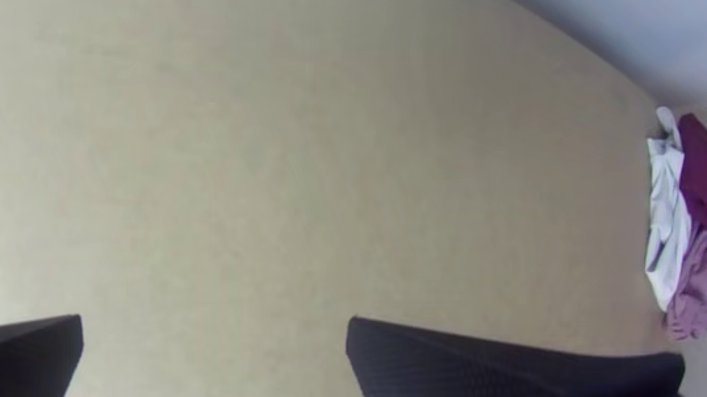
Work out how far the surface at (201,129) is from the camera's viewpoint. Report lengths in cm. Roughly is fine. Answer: 24 centimetres
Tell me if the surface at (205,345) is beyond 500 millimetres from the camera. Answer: nope
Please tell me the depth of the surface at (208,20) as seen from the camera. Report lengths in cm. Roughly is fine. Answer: 25 centimetres
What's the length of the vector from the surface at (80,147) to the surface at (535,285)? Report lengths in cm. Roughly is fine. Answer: 37 centimetres
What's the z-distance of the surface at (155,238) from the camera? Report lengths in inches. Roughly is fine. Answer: 9 inches
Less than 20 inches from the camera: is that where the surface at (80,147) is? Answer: yep
